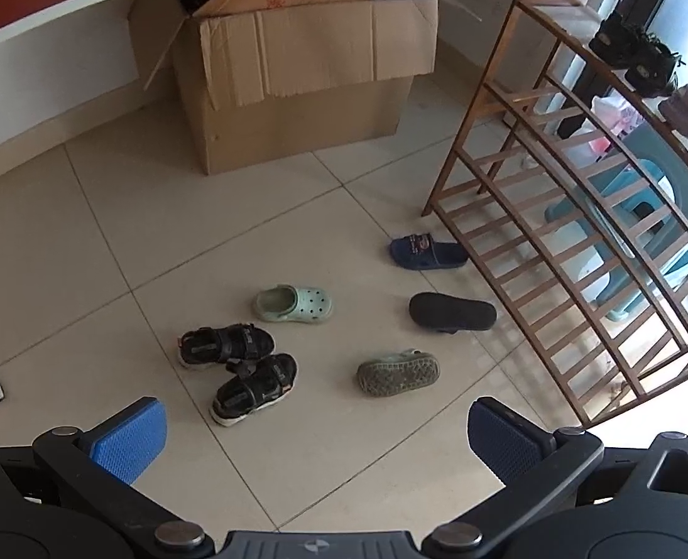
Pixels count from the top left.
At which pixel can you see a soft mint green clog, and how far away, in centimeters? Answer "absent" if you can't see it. (294,304), 100.9 cm
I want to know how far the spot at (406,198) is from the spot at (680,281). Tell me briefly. ~91.8 cm
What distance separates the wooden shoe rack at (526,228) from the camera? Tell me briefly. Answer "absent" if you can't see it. Somewhere near 97.9 cm.
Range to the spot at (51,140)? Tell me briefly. 120.3 cm, roughly.
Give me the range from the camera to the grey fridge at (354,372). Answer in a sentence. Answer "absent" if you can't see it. absent
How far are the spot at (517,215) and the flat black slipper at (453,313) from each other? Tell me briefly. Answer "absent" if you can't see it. Just about 26.7 cm.
